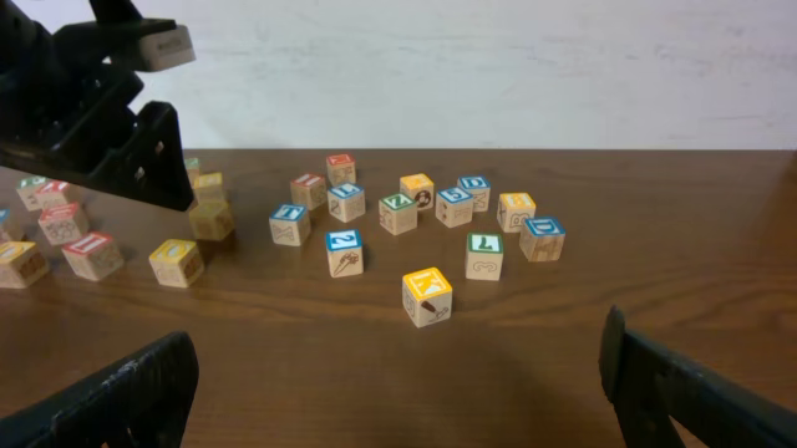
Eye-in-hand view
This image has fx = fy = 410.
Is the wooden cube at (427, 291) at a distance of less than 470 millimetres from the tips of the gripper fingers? yes
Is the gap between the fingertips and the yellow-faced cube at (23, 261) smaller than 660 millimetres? yes
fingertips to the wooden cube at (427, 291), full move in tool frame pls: right: 23 millimetres, down: 102 millimetres, forward: 183 millimetres
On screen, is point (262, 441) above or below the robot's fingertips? below
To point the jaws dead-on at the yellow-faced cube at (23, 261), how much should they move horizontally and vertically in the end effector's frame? left: 330 millimetres, down: 107 millimetres
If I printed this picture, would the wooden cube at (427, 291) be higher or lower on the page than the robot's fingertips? higher
